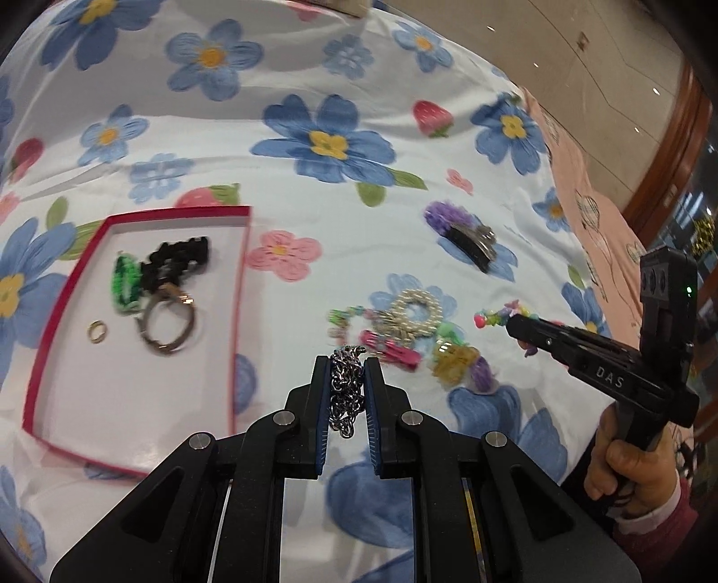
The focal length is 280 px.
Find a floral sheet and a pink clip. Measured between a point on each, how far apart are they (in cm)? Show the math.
Floral sheet: at (337, 124), depth ≈ 49.5 cm
Pink clip: at (407, 357), depth ≈ 24.0 cm
Offset across the image ≈ 41.4 cm
Depth offset = 49.5 - 24.0 = 25.5 cm
Total distance = sqrt(offset across the image^2 + depth offset^2) = sqrt(41.4^2 + 25.5^2) = 48.6 cm
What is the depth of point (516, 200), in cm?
58.4
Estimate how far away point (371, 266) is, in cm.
31.8
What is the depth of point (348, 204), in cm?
37.7
